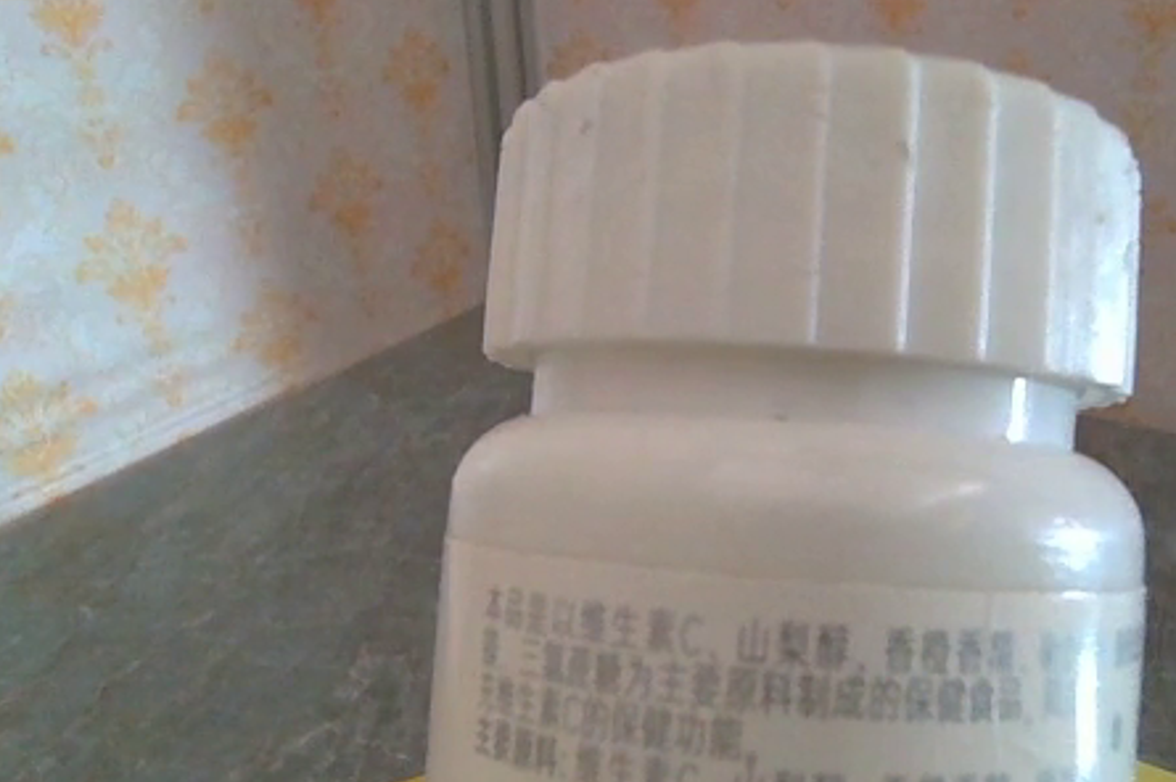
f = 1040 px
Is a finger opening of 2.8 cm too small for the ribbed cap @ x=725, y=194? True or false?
False.

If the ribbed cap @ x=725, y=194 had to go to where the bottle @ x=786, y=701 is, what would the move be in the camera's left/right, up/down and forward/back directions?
Right by 0.3 cm, down by 2.4 cm and back by 0.3 cm.

